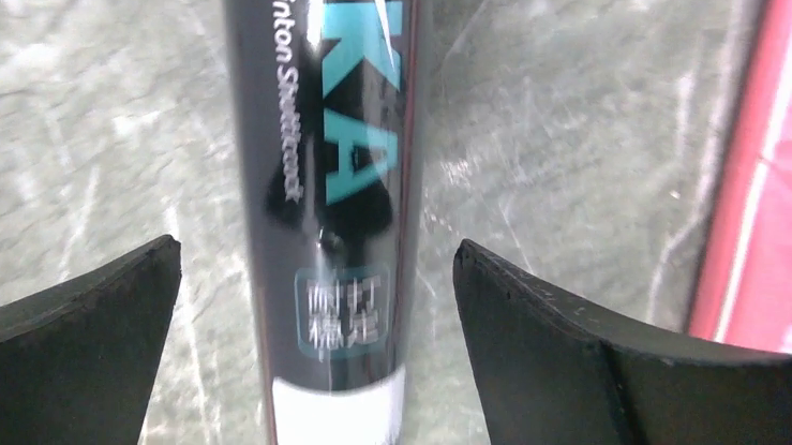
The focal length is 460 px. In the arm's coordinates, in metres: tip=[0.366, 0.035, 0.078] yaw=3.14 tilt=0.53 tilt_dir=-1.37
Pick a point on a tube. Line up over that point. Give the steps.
Tube: at (339, 134)
Where the gripper would land: (317, 244)
Gap right in the picture ~ 0.007 m
Gap up in the picture ~ 0.037 m
Picture right, in the arm's axes = (cos(yaw), sin(yaw)) = (cos(3.14), sin(3.14)) = (-1.000, 0.002)
Picture up, in the arm's axes = (-sin(yaw), cos(yaw)) = (-0.002, -1.000)
Move = gap right * picture right + gap up * picture up = 0.007 * (-1.000, 0.002) + 0.037 * (-0.002, -1.000) = (-0.007, -0.037) m
New position = tip + move = (0.366, 0.035) + (-0.007, -0.037) = (0.359, -0.002) m
Distance to move = sqrt((-0.007)**2 + (-0.037)**2) = 0.038 m
Lined up before the move (within 0.02 m)? 0.038 >= 0.02, so no
